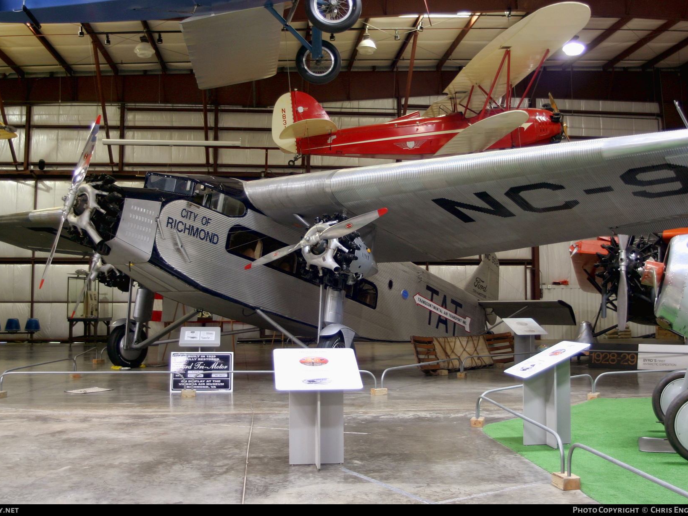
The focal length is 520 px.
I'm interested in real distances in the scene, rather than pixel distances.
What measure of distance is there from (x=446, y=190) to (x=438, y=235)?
2193mm

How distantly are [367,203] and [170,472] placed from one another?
616 centimetres

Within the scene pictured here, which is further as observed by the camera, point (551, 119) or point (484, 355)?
point (551, 119)

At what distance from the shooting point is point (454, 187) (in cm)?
854

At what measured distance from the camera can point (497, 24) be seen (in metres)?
20.7

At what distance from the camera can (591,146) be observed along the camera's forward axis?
24.3 ft

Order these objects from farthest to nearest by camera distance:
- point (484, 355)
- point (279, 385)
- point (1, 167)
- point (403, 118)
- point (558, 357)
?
point (1, 167)
point (403, 118)
point (484, 355)
point (558, 357)
point (279, 385)

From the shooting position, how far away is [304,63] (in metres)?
13.1

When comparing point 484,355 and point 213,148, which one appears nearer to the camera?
point 484,355

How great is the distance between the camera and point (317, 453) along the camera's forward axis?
4.57 m

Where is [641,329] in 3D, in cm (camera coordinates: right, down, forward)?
(1494, 360, 2652)

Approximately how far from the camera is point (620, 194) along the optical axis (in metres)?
8.11

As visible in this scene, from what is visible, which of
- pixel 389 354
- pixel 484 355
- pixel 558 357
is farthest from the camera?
pixel 389 354

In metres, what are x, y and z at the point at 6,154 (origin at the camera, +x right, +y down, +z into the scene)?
(-15.97, -4.88, 24.42)

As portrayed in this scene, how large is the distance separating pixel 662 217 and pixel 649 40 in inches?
726

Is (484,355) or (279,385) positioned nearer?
(279,385)

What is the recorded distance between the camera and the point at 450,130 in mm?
15087

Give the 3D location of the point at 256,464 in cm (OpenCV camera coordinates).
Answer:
(-80, 188, 476)

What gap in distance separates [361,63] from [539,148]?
1868cm

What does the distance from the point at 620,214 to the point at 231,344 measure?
36.4 feet

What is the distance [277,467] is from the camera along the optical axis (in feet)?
15.3

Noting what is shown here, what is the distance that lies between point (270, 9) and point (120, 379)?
8.23 metres

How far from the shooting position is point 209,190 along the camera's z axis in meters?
10.0
